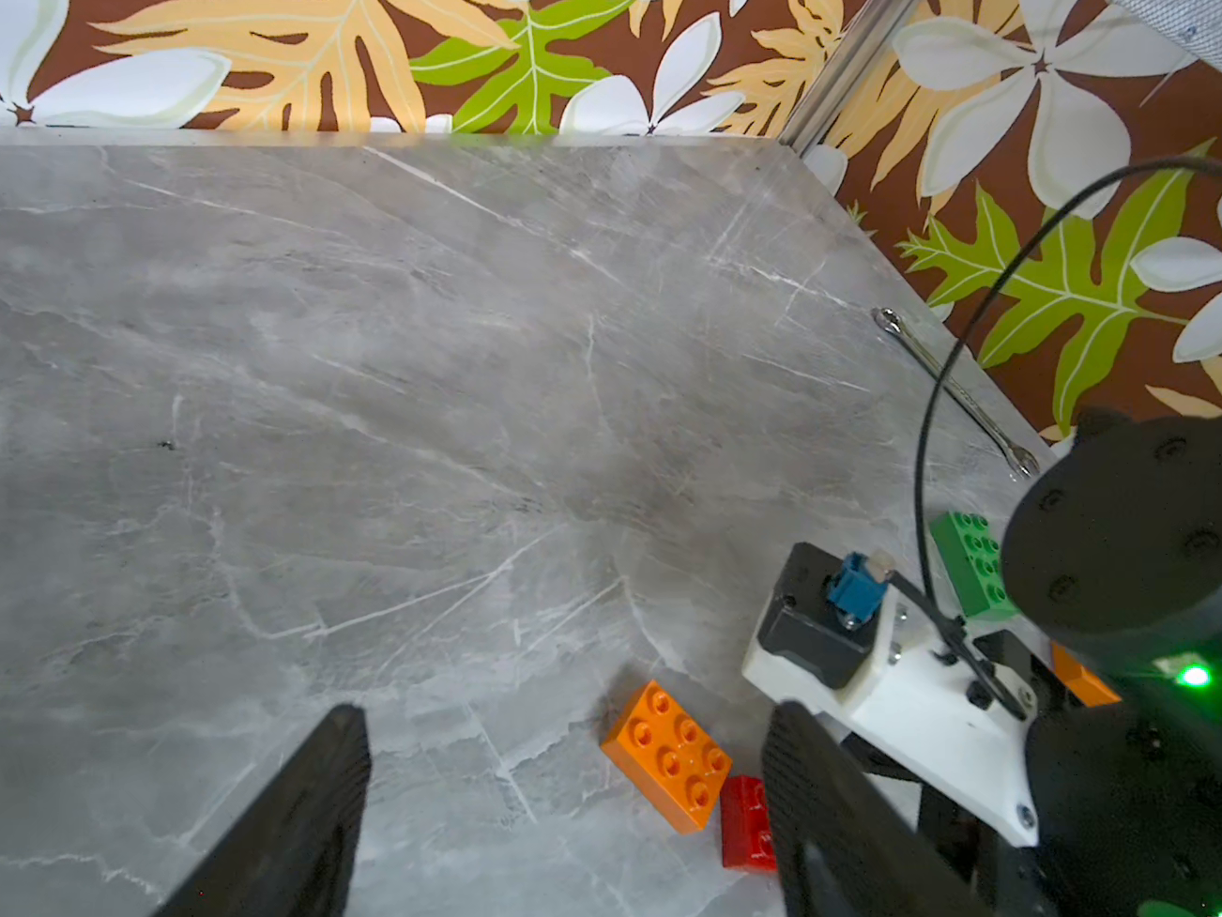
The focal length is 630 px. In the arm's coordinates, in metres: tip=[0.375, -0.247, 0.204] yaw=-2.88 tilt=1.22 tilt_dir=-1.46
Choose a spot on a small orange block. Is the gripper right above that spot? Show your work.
Small orange block: at (660, 748)
Where the gripper would land: (375, 877)
Gap right in the image ≈ 0.110 m
Gap up in the image ≈ 0.044 m
Image right, in the arm's axes = (cos(yaw), sin(yaw)) = (cos(-2.88), sin(-2.88)) = (-0.966, -0.259)
Image up, in the arm's axes = (-sin(yaw), cos(yaw)) = (0.259, -0.966)
Move = gap right × image right + gap up × image up = 0.110 × (-0.966, -0.259) + 0.044 × (0.259, -0.966) = (-0.095, -0.071) m
New position = tip + move = (0.375, -0.247) + (-0.095, -0.071) = (0.280, -0.318) m
Length of the move = √((-0.095)² + (-0.071)²) = 0.119 m
Lined up (within 0.02 m)? 0.119 ≥ 0.02, so no
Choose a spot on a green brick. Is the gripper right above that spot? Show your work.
Green brick: at (960, 533)
Where the gripper would land: (375, 877)
Gap right in the image ≈ 0.349 m
Gap up in the image ≈ 0.184 m
Image right, in the arm's axes = (cos(yaw), sin(yaw)) = (cos(-2.88), sin(-2.88)) = (-0.966, -0.259)
Image up, in the arm's axes = (-sin(yaw), cos(yaw)) = (0.259, -0.966)
Move = gap right × image right + gap up × image up = 0.349 × (-0.966, -0.259) + 0.184 × (0.259, -0.966) = (-0.289, -0.268) m
New position = tip + move = (0.375, -0.247) + (-0.289, -0.268) = (0.086, -0.515) m
Length of the move = √((-0.289)² + (-0.268)²) = 0.394 m
Lined up (within 0.02 m)? 0.394 ≥ 0.02, so no
